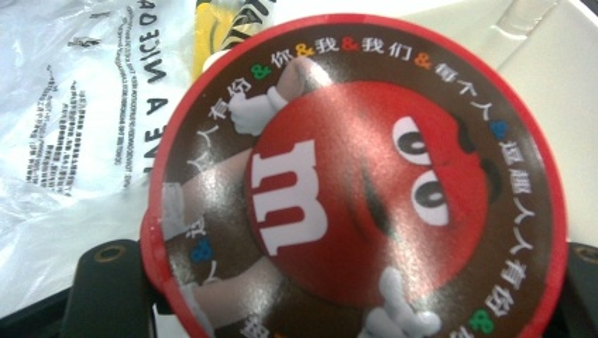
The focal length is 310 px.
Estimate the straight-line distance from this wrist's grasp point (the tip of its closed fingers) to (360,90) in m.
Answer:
0.070

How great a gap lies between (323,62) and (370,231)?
0.083 feet

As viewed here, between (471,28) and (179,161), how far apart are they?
192mm

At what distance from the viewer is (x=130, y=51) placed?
214mm

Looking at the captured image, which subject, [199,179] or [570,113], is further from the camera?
[570,113]

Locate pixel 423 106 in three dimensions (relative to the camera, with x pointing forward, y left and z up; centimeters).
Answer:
(4.3, -1.8, 0.9)

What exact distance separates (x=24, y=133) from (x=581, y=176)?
13.05 inches

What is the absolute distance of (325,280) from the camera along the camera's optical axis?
3.8 centimetres

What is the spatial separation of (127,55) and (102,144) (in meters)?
0.067

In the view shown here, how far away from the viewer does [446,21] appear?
0.160 m

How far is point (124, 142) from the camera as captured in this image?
0.640 feet

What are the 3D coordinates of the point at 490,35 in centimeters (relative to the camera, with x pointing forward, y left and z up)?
(18.2, -11.5, 8.0)

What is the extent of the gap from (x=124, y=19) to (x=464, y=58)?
10.19 inches

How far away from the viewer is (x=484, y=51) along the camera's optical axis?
190 millimetres

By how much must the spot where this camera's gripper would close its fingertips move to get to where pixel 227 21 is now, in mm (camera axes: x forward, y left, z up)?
(116, 62, 116)

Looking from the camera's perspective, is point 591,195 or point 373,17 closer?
point 373,17

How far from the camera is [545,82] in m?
0.176

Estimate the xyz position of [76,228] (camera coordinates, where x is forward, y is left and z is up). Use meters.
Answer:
(0.148, 0.108, -0.029)

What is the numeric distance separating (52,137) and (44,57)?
0.182 ft

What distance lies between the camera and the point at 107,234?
0.146 meters

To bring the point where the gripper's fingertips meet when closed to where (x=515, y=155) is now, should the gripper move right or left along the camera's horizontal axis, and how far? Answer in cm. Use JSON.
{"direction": "right", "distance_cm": 2.2}

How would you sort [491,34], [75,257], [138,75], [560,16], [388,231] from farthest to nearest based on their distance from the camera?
[138,75], [491,34], [560,16], [75,257], [388,231]

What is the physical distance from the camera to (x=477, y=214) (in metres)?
0.040

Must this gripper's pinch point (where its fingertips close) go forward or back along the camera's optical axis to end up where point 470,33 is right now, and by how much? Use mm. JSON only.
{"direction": "forward", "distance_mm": 64}

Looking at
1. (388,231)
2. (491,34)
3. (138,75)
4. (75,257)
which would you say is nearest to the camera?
(388,231)

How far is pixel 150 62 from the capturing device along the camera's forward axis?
21.3cm

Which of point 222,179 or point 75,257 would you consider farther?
point 75,257
